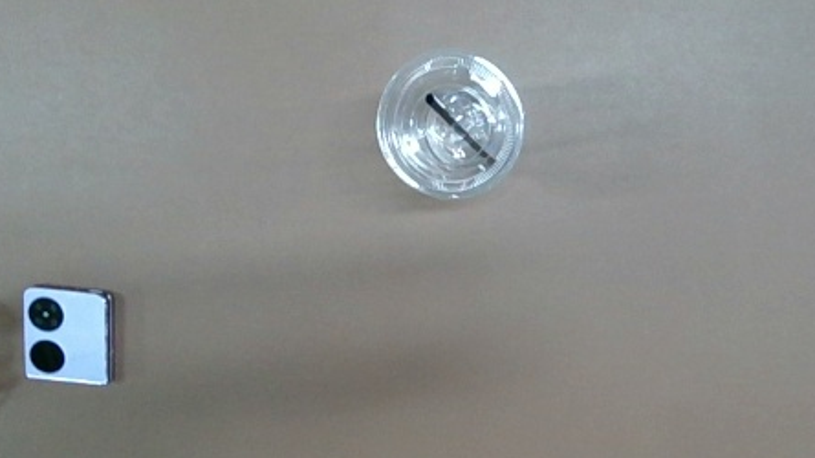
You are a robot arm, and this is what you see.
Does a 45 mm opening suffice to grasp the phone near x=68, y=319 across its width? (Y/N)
N.
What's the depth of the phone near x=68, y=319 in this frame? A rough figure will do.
633 mm.
